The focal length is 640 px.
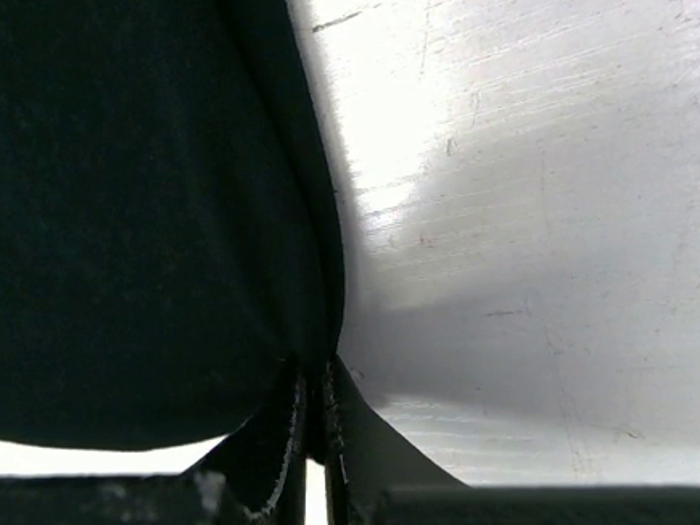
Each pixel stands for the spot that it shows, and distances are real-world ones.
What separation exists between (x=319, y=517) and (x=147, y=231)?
77 mm

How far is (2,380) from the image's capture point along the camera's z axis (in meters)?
0.19

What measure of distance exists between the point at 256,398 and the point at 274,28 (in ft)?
0.29

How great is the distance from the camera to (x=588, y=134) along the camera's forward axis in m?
0.10

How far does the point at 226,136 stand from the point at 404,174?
0.04 m

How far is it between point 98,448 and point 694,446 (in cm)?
16.2

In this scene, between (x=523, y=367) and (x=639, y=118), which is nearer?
(x=639, y=118)

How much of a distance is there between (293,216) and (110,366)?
0.08 metres

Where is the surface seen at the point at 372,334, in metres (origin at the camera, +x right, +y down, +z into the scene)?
(0.005, 0.016, 0.139)

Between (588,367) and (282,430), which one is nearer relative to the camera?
(282,430)

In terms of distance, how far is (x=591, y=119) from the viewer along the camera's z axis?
0.331 feet

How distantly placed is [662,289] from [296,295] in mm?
70

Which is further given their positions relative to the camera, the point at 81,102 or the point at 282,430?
the point at 81,102

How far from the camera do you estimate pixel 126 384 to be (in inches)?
6.74

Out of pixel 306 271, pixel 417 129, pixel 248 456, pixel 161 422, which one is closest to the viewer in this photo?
pixel 248 456

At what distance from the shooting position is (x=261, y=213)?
0.427 feet

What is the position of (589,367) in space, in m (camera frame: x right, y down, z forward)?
(0.046, 0.020, 0.123)

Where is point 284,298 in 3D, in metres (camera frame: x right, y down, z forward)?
(-0.015, 0.008, 0.139)

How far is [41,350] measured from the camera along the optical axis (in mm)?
177

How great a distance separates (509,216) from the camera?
0.11 m

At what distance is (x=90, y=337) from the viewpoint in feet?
0.55

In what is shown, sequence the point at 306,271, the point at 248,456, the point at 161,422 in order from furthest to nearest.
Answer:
the point at 161,422 > the point at 306,271 > the point at 248,456

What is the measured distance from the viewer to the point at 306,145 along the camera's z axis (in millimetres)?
121
